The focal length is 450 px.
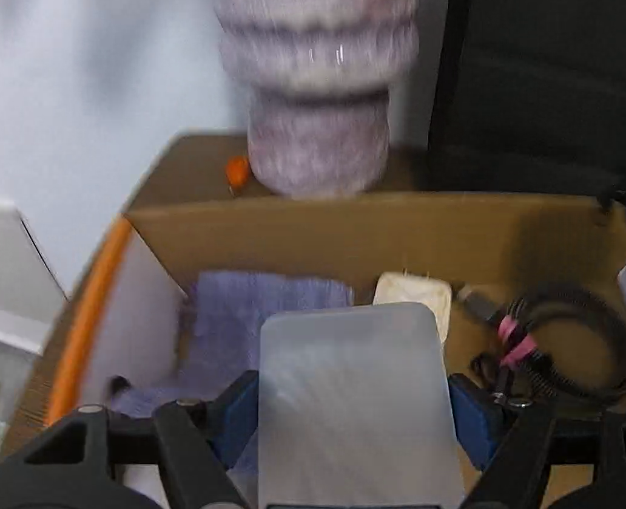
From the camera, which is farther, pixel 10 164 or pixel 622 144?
pixel 10 164

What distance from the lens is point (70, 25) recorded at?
1.230 ft

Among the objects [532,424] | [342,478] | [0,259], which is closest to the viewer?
[532,424]

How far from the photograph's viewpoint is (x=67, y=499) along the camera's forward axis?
5.7 centimetres

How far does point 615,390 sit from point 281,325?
19.4 cm

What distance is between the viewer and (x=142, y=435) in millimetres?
88

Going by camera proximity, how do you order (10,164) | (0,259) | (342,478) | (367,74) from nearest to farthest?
(342,478), (367,74), (10,164), (0,259)

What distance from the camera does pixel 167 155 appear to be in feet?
1.29

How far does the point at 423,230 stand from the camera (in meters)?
0.24

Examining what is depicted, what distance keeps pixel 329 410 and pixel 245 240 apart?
0.431ft

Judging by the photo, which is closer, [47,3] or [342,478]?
[342,478]

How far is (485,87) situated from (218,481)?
250 mm

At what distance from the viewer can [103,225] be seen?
1.915ft

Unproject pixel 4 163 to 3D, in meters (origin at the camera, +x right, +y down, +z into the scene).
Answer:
(-0.447, -0.133, 0.534)

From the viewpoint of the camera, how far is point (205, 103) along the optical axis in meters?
0.42

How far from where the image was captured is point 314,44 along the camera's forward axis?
9.14 inches

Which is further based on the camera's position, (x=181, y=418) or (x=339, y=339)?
(x=339, y=339)

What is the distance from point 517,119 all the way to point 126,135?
0.40m

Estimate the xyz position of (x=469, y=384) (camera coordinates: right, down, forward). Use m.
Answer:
(0.046, 0.039, 0.127)

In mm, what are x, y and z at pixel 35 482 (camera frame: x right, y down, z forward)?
(-49, 38, 60)

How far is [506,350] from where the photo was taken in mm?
222

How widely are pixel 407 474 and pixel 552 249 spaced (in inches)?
7.45

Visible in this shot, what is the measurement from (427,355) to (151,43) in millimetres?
389
